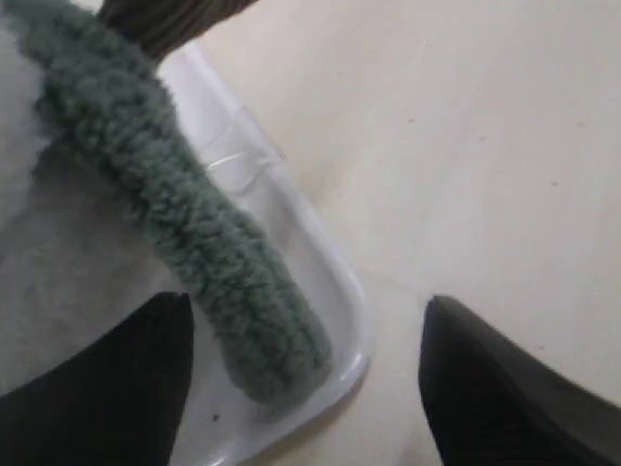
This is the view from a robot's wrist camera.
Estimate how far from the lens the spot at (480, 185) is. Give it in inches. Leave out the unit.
8.0

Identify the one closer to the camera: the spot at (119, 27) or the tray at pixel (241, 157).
spot at (119, 27)

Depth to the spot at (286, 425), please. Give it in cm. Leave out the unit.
17.0

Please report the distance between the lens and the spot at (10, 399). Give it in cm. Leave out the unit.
7.3

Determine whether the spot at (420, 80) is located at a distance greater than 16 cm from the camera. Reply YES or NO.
YES.

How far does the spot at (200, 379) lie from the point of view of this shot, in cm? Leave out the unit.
17.9

